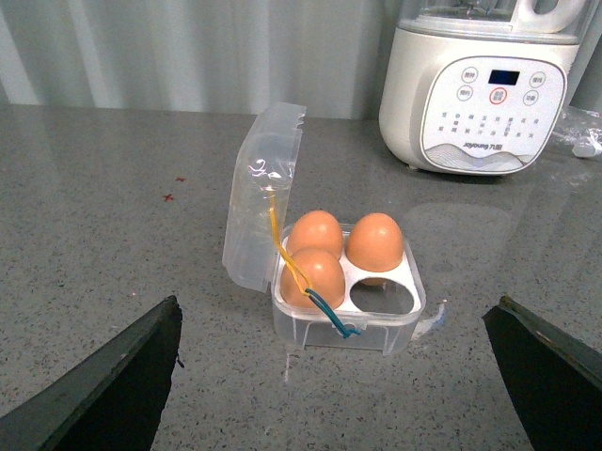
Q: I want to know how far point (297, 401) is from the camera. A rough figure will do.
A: The z-distance from the camera to point (297, 401) is 216 mm.
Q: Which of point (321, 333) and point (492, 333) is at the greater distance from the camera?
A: Between point (321, 333) and point (492, 333), the one lying at greater depth is point (321, 333).
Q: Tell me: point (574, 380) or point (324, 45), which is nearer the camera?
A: Of the two, point (574, 380) and point (324, 45), the one nearest the camera is point (574, 380).
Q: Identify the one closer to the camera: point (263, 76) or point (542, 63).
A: Of the two, point (263, 76) and point (542, 63), the one nearest the camera is point (542, 63).
